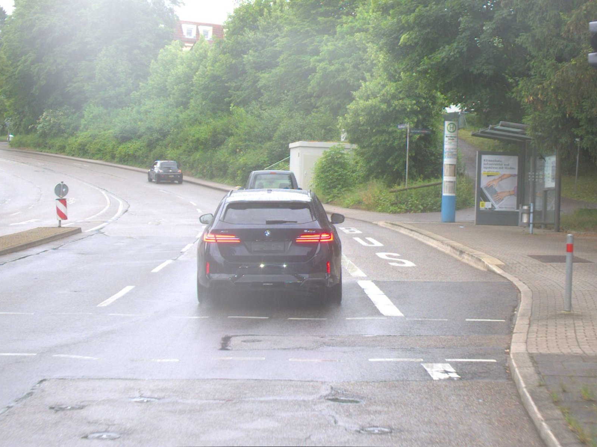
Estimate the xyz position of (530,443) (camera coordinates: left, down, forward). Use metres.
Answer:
(-1.47, 1.39, 8.14)

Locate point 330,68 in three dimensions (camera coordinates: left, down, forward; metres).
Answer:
(-1.86, -8.97, 74.34)

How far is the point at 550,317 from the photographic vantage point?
1553 centimetres

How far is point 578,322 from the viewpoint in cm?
1501

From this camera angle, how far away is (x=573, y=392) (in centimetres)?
905

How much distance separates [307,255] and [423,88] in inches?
1226

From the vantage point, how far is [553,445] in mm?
7851

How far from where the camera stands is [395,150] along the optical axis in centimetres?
5403

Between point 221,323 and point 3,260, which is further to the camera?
point 3,260

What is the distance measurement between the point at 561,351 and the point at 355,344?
2.07 meters

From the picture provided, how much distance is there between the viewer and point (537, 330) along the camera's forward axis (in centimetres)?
1436

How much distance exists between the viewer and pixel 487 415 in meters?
9.17

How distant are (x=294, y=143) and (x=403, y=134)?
20.5 meters

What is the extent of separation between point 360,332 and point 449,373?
361 cm

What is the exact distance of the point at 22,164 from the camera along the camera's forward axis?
36457 millimetres

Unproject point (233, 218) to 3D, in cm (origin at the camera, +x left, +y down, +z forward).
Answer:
(80, -6, 1562)

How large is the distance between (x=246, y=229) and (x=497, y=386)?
572 centimetres

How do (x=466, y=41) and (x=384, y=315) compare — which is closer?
(x=384, y=315)

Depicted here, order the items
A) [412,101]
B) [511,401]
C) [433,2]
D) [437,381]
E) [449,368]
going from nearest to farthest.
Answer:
[511,401] < [437,381] < [449,368] < [433,2] < [412,101]

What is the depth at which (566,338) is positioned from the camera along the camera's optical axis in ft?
44.1

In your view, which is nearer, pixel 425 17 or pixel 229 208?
pixel 229 208

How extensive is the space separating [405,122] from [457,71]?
12.7 metres

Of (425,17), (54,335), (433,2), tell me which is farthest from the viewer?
(433,2)
